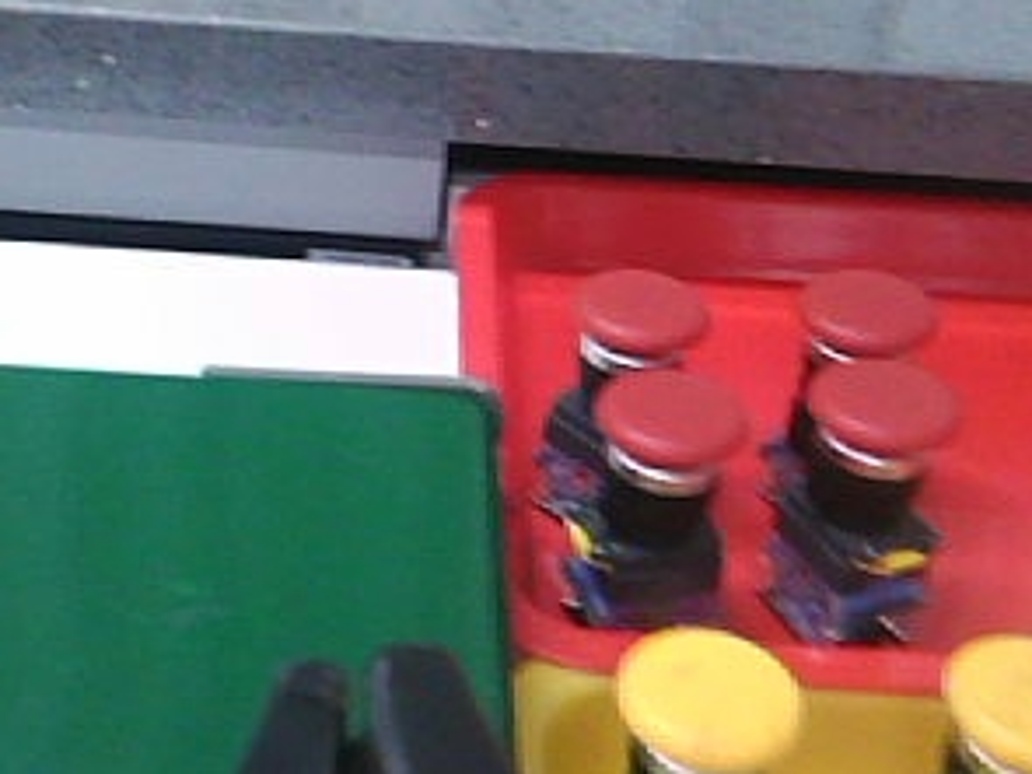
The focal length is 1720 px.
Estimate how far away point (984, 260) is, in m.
0.619
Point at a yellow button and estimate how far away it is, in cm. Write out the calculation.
Position in the image: (708, 695)
Edges: (617, 702), (799, 702)
Span in pixels = 799 - 617 = 182 px
Actual span ≈ 3.7 cm
Depth = focal length · actual span / span in pixels = 1720 · 3.7 / 182 = 35.0 cm
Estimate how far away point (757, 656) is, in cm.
36.1
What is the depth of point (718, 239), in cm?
61.8
